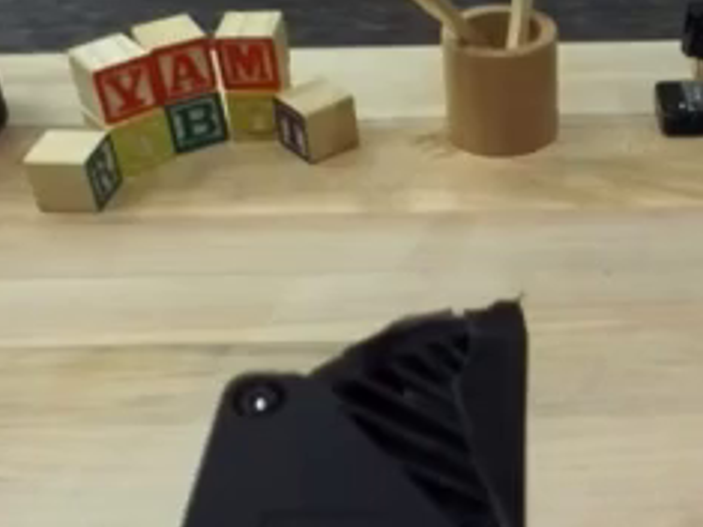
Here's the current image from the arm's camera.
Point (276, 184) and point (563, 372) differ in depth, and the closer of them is point (563, 372).
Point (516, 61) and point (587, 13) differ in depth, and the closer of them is point (516, 61).
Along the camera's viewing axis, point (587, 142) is 56 centimeters out.
